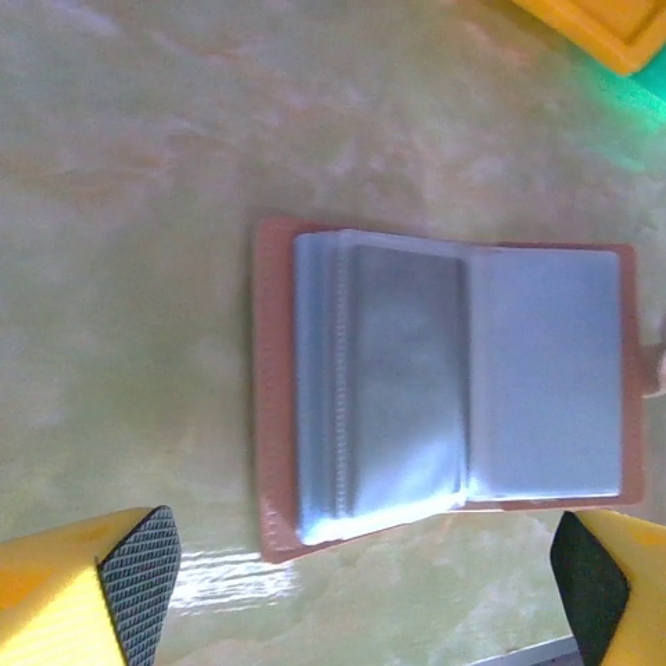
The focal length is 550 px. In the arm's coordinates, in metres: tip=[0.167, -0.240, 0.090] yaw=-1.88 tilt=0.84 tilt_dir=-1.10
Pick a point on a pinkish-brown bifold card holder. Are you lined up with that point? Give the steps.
Pinkish-brown bifold card holder: at (458, 376)
Going straight down, the gripper lands at: (202, 442)
Error right in the image ~ 0.091 m
Error up in the image ~ 0.018 m
Image right, in the arm's axes = (cos(yaw), sin(yaw)) = (cos(-1.88), sin(-1.88)) = (-0.304, -0.953)
Image up, in the arm's axes = (-sin(yaw), cos(yaw)) = (0.953, -0.304)
Move = error right * image right + error up * image up = 0.091 * (-0.304, -0.953) + 0.018 * (0.953, -0.304) = (-0.011, -0.092) m
New position = tip + move = (0.167, -0.240) + (-0.011, -0.092) = (0.156, -0.332) m
Length of the move = sqrt((-0.011)**2 + (-0.092)**2) = 0.093 m
Lined up (within 0.02 m)? 0.093 >= 0.02, so no
